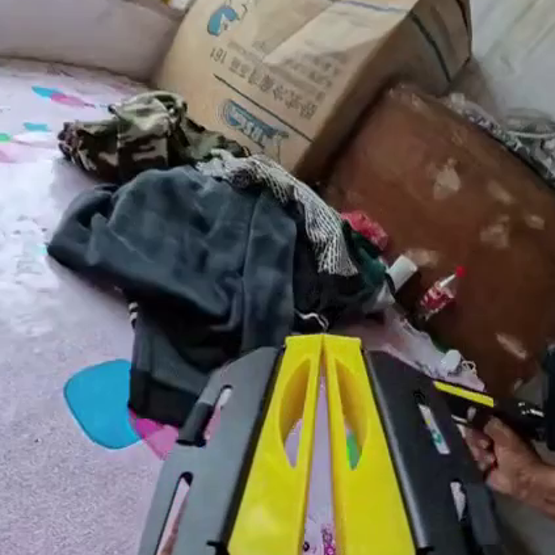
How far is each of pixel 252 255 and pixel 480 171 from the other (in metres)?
0.883

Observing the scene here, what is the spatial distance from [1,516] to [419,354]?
41.63 inches

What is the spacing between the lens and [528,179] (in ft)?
3.464

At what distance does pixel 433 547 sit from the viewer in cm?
5.3

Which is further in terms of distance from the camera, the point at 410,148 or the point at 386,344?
the point at 410,148

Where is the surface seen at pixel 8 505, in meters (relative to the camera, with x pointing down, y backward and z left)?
(0.216, -0.275, 0.285)

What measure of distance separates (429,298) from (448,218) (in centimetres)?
28.9

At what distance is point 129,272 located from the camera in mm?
606

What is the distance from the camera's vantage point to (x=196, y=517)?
62 mm

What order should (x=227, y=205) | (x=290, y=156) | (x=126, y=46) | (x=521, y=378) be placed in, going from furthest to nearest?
(x=126, y=46) > (x=290, y=156) > (x=521, y=378) > (x=227, y=205)

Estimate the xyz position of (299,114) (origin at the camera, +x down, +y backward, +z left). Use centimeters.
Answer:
(-60.8, -133.1, -7.4)

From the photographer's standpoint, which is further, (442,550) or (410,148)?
(410,148)

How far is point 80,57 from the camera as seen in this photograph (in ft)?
5.334

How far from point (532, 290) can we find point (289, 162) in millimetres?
976

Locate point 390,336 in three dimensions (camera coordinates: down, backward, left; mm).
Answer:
(163, -1021, -323)

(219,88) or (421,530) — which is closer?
(421,530)

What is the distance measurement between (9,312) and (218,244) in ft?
1.383

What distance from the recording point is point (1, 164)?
2.379 ft

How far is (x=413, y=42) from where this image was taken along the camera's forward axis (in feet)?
3.848

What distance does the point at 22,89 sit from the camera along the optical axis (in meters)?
1.123

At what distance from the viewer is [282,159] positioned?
4.550 feet

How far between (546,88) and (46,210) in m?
2.062

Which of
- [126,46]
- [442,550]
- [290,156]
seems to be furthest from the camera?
[126,46]
